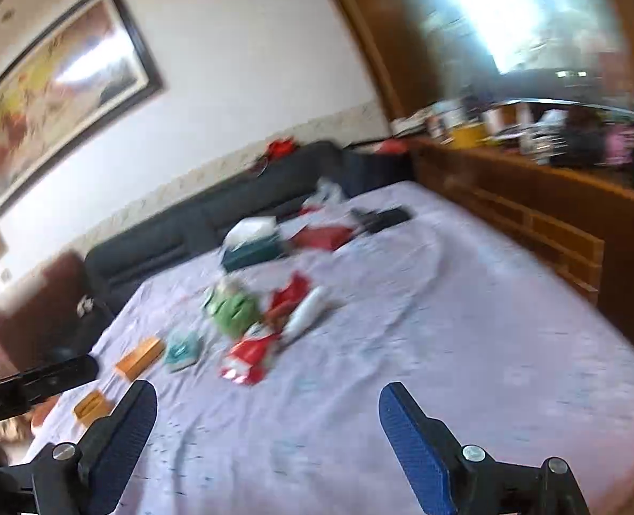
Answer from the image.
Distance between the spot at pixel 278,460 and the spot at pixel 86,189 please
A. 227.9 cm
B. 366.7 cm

A.

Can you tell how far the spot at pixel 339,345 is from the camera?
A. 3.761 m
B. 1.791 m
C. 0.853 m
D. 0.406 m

D.

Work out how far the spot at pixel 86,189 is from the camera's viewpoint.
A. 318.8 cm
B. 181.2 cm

B.

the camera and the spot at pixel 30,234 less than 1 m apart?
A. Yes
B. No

B.

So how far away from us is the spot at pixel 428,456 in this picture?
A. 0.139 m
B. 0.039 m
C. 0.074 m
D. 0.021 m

C.

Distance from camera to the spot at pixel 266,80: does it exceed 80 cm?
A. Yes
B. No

A.

